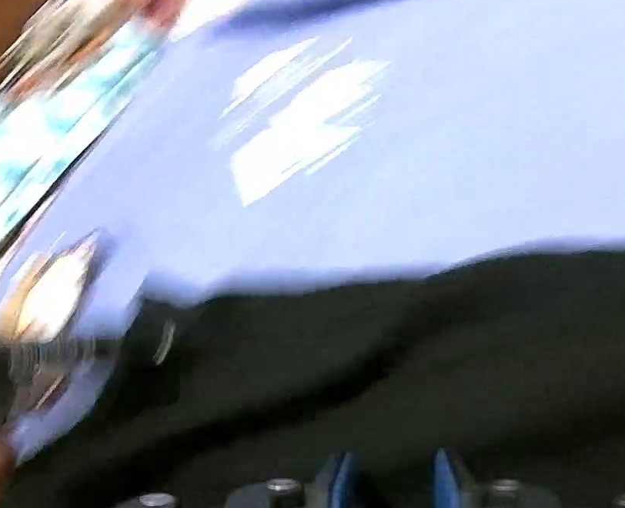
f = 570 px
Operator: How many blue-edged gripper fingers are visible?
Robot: Two fingers.
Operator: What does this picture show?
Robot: A blurry, tilted view of dark fabric on a pale blue-violet surface with bright white patches, colorful items at the upper left, and a gripper at the bottom edge.
Operator: Range to the point at 62,162? A rough figure will do. Tell me briefly.
Robot: Close to 0.81 m.
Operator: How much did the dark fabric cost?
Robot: I can't tell its price from the photo.
Operator: the point at 462,135 vs the point at 451,20, which is further away
Answer in a sentence.
Robot: The point at 451,20 sits farther back.
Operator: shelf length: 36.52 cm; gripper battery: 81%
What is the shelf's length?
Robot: 36.52 cm
Operator: Find the depth of the point at 495,86. A rough figure will do. Answer in a sentence.
Robot: It's roughly 0.32 m from the lens.
Operator: Estimate the distance between the camera and the blue sheet at 556,100. A rough figure will do. Answer in a sentence.
Robot: The blue sheet at 556,100 sits about 0.28 m away.
